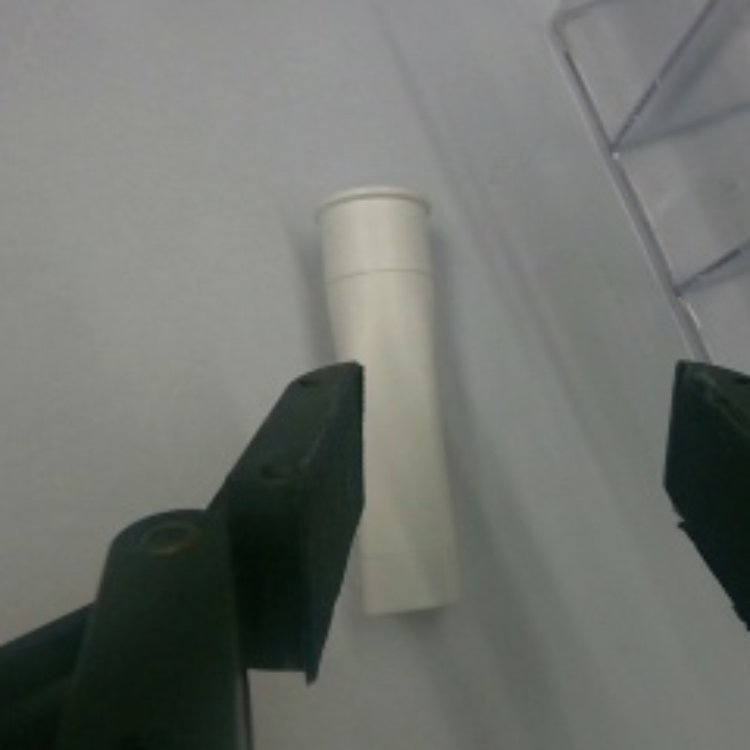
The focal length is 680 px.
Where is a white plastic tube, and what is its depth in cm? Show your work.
Pixel: (370, 217)
Endpoints: (371, 187), (406, 608)
Apparent span = sqrt((406 - 371)^2 + (608 - 187)^2) = 422 px
Actual span: about 8.8 cm
Depth = focal length * actual span / apparent span = 680 * 8.8 / 422 = 14.2 cm
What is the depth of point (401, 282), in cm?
14.5
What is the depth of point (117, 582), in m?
0.059
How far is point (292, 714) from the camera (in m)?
0.150
